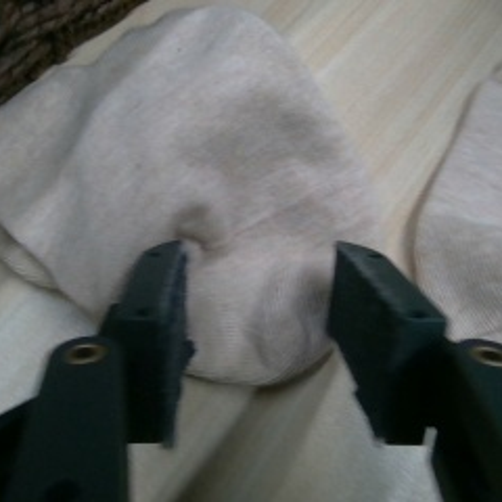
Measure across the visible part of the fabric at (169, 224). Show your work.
Real size ≈ 7.6 cm
Edges: (64, 290), (335, 123)
Apparent size = √((335 − 64)² + (290 − 123)²) = 318 px
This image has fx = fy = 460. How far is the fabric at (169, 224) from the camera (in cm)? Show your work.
Depth = focal length × real size / apparent size = 460 × 7.6 / 318 = 11.0 cm
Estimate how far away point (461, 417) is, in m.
0.061
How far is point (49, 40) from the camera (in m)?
0.140
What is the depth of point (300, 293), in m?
0.100
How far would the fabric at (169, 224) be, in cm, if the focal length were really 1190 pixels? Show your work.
Depth = focal length × real size / apparent size = 1190 × 7.6 / 318 = 28.4 cm
